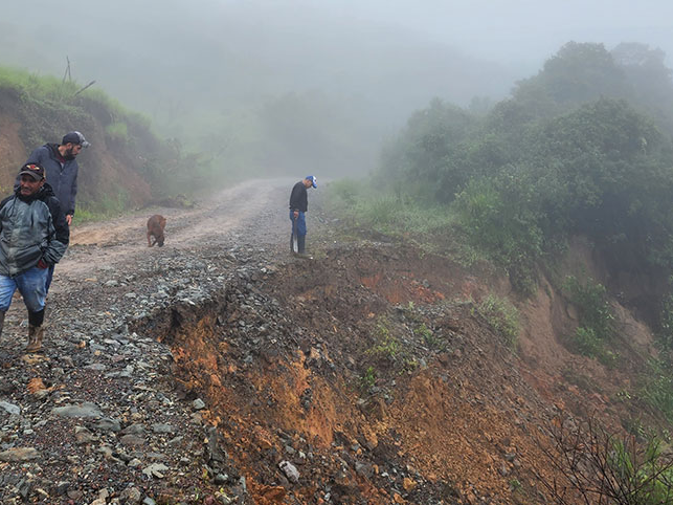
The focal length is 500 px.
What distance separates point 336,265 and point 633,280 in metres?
11.2

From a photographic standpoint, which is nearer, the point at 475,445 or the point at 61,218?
the point at 61,218

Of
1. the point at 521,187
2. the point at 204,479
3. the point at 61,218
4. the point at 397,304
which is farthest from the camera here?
the point at 521,187

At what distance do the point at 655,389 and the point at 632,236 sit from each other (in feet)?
20.0

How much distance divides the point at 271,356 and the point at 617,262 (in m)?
14.2

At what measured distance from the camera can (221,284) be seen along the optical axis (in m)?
7.59

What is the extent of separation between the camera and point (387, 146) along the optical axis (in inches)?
1446

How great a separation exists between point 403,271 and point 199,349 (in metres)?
6.98

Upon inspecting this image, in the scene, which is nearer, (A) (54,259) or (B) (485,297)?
(A) (54,259)

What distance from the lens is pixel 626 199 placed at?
52.4 ft

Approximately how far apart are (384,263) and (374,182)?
17.5 metres

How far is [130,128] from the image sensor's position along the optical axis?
23618 mm

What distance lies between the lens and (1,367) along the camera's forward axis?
13.6 feet

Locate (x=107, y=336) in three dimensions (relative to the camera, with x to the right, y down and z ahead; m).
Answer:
(-2.45, 0.90, 5.18)

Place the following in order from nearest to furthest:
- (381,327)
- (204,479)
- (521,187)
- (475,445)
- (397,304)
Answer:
1. (204,479)
2. (475,445)
3. (381,327)
4. (397,304)
5. (521,187)

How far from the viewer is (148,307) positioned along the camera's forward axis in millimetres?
6133

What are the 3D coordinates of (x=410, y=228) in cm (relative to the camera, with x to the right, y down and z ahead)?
(220, -69, 1496)

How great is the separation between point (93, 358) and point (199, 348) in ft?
4.70

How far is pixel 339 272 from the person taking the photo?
413 inches

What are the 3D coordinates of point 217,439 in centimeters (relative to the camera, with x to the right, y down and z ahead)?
(-100, 156, 405)

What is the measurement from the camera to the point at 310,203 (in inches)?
894

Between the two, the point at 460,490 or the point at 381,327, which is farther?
the point at 381,327

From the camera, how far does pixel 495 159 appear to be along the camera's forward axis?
17.7 metres
